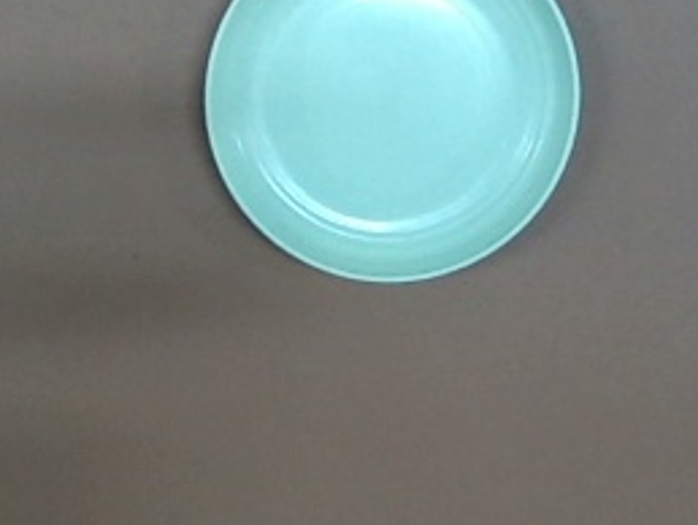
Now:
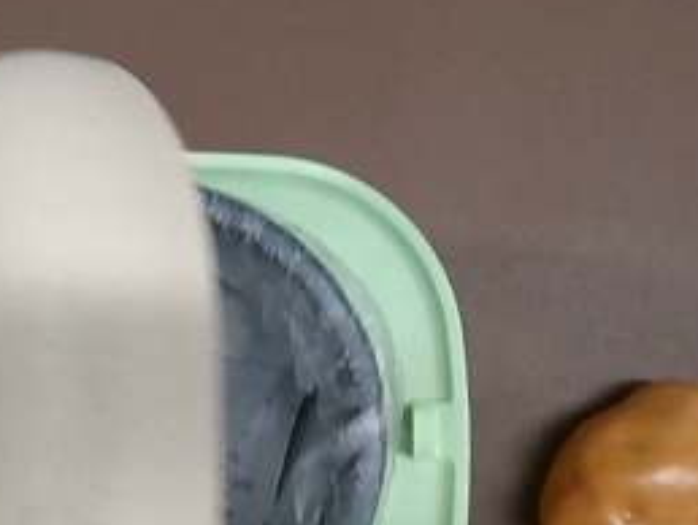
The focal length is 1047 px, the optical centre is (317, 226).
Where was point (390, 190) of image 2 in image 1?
out of view
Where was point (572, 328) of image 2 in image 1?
out of view
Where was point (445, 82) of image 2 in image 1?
out of view
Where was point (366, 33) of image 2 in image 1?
out of view
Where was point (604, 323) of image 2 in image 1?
out of view
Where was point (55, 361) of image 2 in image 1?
out of view
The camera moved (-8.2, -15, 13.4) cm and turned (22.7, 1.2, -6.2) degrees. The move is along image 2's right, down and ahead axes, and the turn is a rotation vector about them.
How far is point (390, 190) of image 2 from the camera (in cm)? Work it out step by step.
In image 1: out of view, so can't triangulate
Depth ≈ 47.5 cm
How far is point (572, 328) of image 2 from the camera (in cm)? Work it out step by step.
In image 1: out of view, so can't triangulate
Depth ≈ 46.9 cm
